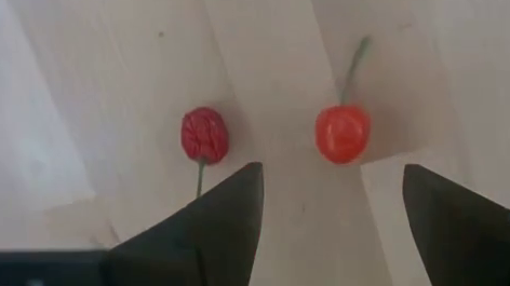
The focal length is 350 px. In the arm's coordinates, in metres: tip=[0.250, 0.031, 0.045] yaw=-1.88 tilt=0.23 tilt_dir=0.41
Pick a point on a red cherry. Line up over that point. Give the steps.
Red cherry: at (340, 134)
Spot straight below the gripper: (345, 154)
Error right in the picture ≈ -0.002 m
Error up in the picture ≈ 0.008 m
Picture right, in the arm's axes = (cos(yaw), sin(yaw)) = (cos(-1.88), sin(-1.88)) = (-0.304, -0.953)
Picture up, in the arm's axes = (-sin(yaw), cos(yaw)) = (0.953, -0.304)
Move = error right × picture right + error up × picture up = -0.002 × (-0.304, -0.953) + 0.008 × (0.953, -0.304) = (0.008, -0.001) m
Goal = tip + move = (0.250, 0.031) + (0.008, -0.001) = (0.258, 0.030) m
Length of the move = √(0.008² + (-0.001)²) = 0.008 m
Lined up before moving (within 0.02 m)? 0.008 < 0.02, so yes
